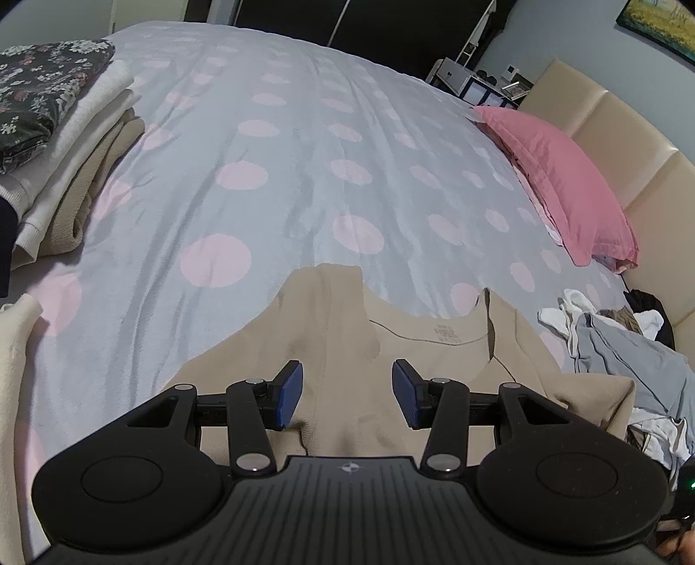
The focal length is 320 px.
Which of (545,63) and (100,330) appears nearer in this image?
(100,330)

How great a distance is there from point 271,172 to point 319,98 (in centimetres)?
37.9

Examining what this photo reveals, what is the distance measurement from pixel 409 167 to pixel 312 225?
319 millimetres

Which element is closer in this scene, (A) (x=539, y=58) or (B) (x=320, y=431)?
(B) (x=320, y=431)

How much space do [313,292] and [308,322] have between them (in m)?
0.036

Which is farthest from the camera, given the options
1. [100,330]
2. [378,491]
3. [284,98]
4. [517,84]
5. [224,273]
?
[517,84]

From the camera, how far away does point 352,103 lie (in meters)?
0.734

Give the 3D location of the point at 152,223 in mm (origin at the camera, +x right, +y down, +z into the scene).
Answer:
(-216, -72, 303)

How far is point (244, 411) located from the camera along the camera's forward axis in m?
0.081

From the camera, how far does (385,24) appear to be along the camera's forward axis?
1730 mm

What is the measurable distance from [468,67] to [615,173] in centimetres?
175.0

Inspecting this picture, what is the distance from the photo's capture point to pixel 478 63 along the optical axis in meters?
1.998

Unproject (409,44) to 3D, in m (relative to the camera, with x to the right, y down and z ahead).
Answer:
(0.442, -1.801, 1.866)

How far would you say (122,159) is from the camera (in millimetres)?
337

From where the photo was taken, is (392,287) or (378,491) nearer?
(378,491)

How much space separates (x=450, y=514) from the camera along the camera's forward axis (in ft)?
0.146

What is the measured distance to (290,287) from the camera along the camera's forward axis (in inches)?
11.63

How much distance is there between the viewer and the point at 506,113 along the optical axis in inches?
40.04

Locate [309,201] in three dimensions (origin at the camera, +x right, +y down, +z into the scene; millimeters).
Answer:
(-55, -118, 425)

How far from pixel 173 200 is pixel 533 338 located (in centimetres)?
51.8

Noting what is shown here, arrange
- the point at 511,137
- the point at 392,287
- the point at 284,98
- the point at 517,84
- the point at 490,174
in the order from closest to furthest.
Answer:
the point at 392,287 → the point at 284,98 → the point at 490,174 → the point at 511,137 → the point at 517,84

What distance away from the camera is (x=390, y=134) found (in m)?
0.691

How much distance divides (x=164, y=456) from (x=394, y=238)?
1.390ft
